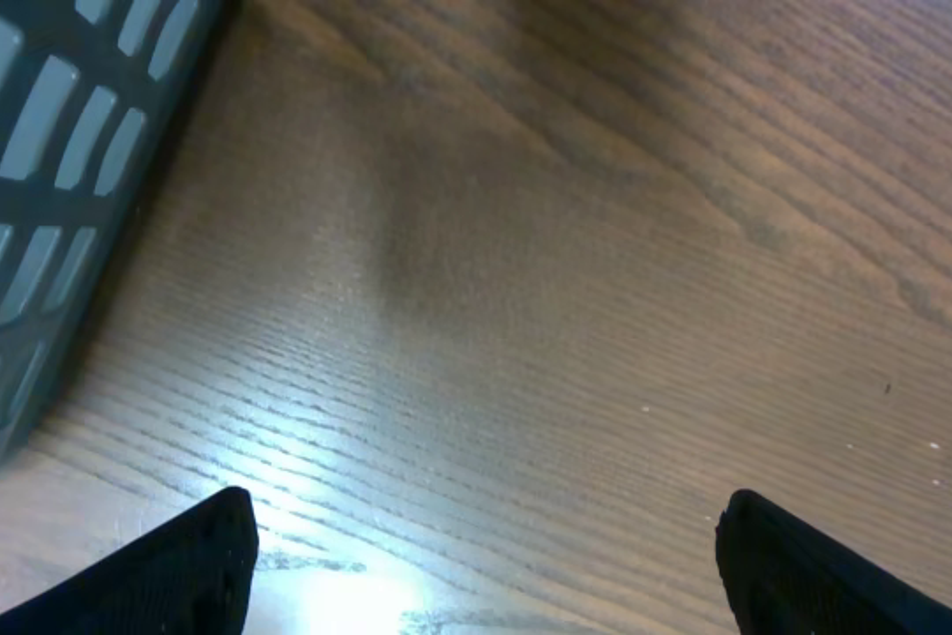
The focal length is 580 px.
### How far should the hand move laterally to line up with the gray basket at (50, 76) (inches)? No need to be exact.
Left 3 inches

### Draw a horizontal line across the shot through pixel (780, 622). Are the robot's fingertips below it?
No

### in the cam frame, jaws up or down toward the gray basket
Up

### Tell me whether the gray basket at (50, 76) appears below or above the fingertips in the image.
Above

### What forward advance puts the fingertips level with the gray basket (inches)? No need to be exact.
2 inches

